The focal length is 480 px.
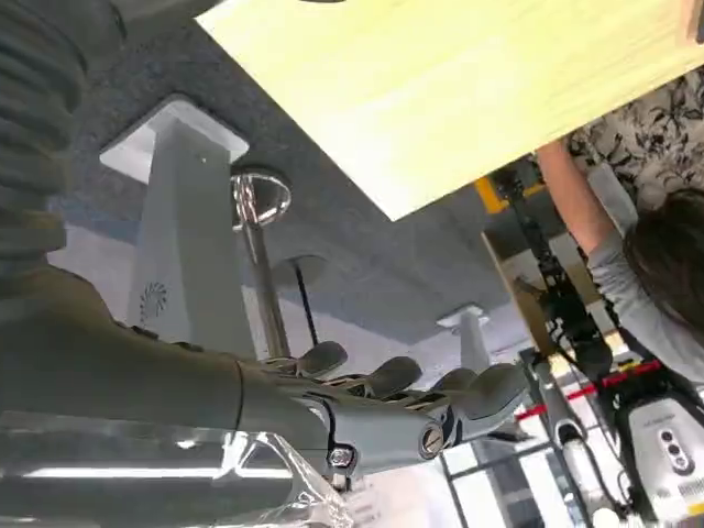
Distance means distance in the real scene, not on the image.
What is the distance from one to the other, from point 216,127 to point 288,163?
11.55 inches

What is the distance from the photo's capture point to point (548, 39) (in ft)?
1.392

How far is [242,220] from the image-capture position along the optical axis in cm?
157.0

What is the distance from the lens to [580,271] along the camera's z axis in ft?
6.315

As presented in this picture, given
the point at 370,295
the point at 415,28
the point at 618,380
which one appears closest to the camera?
the point at 415,28

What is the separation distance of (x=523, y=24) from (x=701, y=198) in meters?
0.452

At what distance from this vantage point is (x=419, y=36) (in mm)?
388

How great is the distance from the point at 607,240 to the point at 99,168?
1315 mm

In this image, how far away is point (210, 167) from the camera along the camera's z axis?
4.326 ft

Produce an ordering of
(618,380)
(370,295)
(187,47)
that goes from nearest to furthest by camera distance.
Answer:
(187,47) → (618,380) → (370,295)

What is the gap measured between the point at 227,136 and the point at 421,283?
5.090 feet

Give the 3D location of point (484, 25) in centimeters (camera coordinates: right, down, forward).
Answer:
(11.2, -20.2, 39.5)

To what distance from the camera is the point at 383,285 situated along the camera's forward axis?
2558mm

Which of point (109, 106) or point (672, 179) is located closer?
point (672, 179)

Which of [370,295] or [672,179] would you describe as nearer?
[672,179]

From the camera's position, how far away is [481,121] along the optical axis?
0.498 metres

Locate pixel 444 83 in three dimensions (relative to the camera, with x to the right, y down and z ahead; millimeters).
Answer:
(87, -169, 439)

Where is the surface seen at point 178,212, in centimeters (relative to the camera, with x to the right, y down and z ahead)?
(-40.3, -12.0, 114.0)

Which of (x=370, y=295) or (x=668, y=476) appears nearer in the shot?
(x=668, y=476)

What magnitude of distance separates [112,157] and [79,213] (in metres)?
0.292

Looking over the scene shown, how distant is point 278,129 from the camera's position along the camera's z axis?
1440 mm

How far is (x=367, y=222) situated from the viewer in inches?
78.48

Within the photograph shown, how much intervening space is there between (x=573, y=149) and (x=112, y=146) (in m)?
1.133
